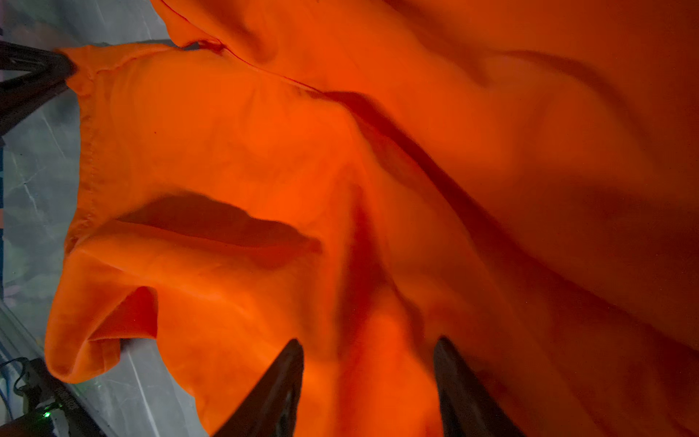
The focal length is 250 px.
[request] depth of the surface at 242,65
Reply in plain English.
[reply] The range from the camera to the surface at 242,65 is 0.139 m.
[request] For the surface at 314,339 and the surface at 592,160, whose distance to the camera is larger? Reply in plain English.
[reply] Of the pair the surface at 314,339 and the surface at 592,160, the one farther out is the surface at 314,339.
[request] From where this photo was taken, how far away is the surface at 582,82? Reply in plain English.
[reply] In camera coordinates, the surface at 582,82 has a depth of 0.089 m.
